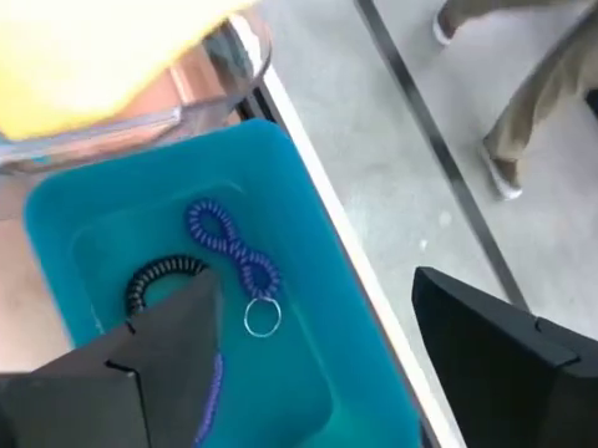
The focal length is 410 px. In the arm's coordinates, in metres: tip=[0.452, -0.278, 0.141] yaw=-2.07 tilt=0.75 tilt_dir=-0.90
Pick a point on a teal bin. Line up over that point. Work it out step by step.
Teal bin: at (313, 390)
Spot straight below the gripper: (223, 324)
Error right in the picture ≈ 0.058 m
Error up in the picture ≈ -0.038 m
Picture right, in the arm's axes = (cos(yaw), sin(yaw)) = (cos(-2.07), sin(-2.07)) = (-0.479, -0.878)
Picture up, in the arm's axes = (-sin(yaw), cos(yaw)) = (0.878, -0.479)
Move = error right × picture right + error up × picture up = 0.058 × (-0.479, -0.878) + (-0.038) × (0.878, -0.479) = (-0.061, -0.033) m
Target = tip + move = (0.452, -0.278) + (-0.061, -0.033) = (0.391, -0.311) m
Length of the move = √((-0.061)² + (-0.033)²) = 0.069 m
Lined up already (within 0.02 m)? 0.069 ≥ 0.02, so no
